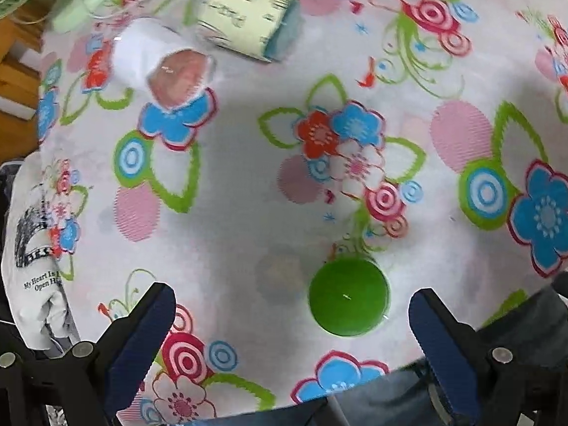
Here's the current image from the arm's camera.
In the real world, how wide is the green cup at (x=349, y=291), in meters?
0.049
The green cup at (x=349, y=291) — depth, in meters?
0.173
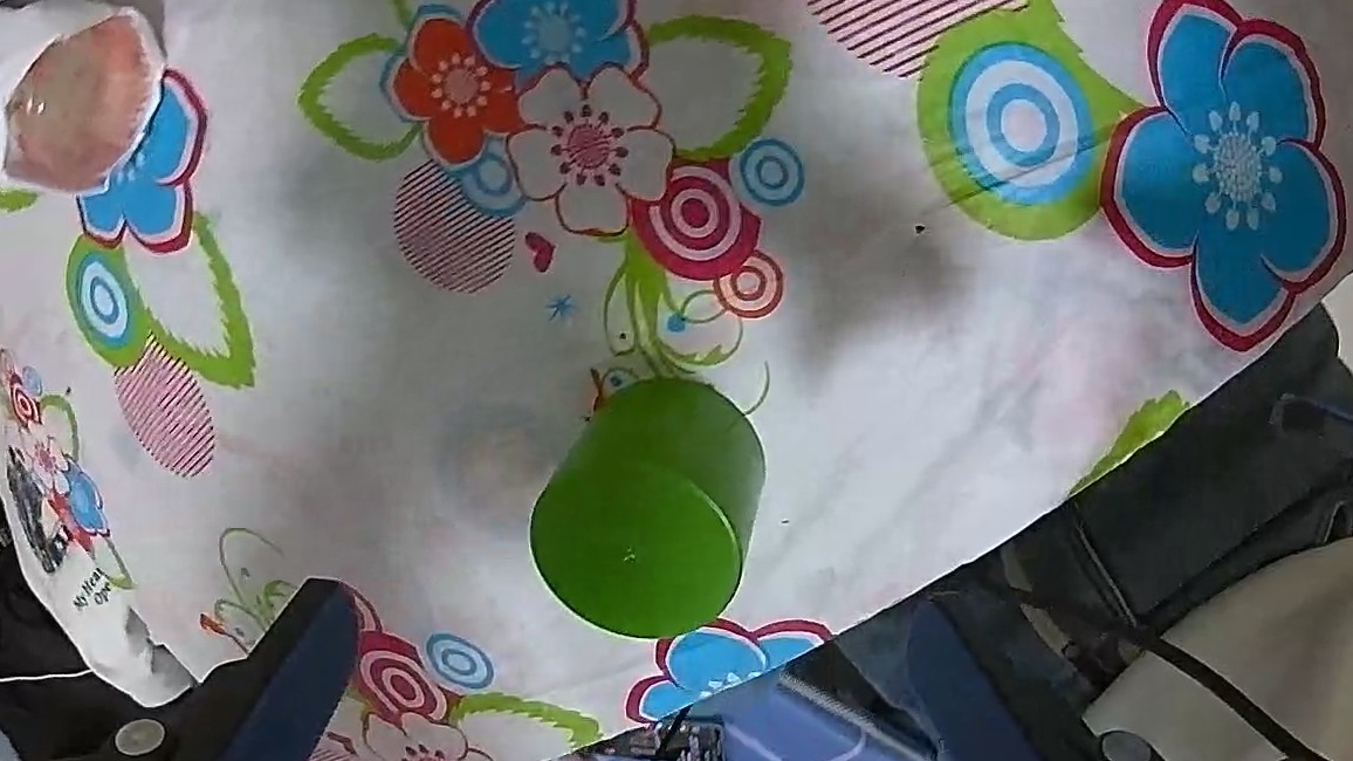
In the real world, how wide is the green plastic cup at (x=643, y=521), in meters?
0.046
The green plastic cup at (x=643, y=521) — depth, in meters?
0.154
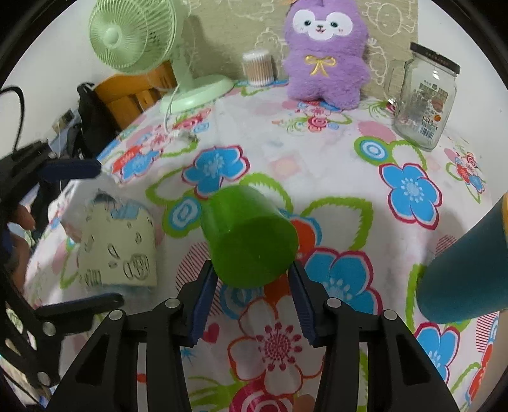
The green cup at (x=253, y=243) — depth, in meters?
0.100
